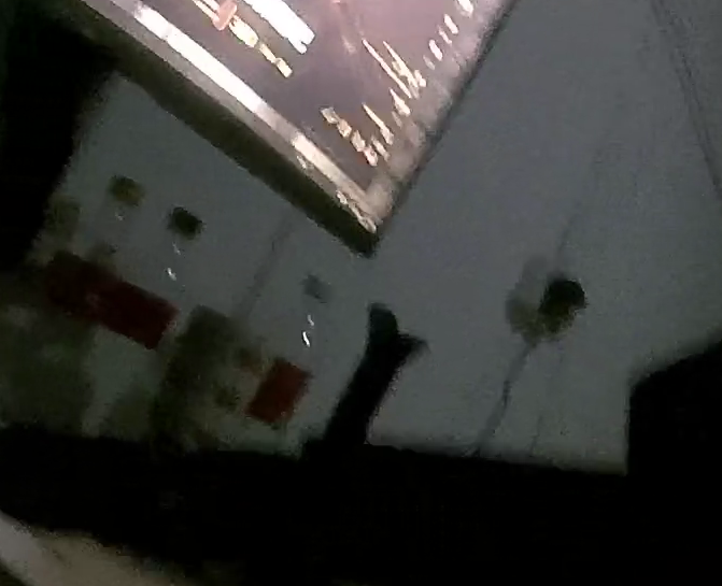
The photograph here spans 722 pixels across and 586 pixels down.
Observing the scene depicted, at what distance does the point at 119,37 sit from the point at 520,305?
3.174 feet

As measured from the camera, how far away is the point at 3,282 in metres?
0.63

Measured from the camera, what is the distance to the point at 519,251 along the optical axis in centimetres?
121.5

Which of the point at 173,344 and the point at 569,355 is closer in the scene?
the point at 173,344

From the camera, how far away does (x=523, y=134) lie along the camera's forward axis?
1.14 metres

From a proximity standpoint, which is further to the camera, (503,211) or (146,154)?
(503,211)

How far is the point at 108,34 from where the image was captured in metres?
0.38

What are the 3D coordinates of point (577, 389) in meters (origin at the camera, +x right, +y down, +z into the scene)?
(0.424, 0.168, 1.518)

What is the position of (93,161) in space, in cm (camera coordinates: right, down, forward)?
(-22.7, -12.2, 67.5)

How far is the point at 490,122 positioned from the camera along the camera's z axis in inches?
42.24

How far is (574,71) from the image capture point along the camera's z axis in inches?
47.21

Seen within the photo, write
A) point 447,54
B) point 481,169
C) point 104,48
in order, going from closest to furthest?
point 104,48 → point 447,54 → point 481,169

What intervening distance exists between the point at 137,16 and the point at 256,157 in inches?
4.99

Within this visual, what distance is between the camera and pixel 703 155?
5.552ft

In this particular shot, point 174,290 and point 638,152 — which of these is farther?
point 638,152

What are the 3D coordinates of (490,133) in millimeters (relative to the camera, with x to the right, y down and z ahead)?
(181, -220, 1076)

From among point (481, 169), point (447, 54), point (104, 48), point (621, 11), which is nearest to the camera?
point (104, 48)

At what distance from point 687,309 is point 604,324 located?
486 mm

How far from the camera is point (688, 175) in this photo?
1.65 m

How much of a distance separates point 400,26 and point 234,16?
0.14 m

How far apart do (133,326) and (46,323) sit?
8.5 centimetres

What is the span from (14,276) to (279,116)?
0.30 metres

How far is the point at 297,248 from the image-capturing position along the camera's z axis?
2.914 feet
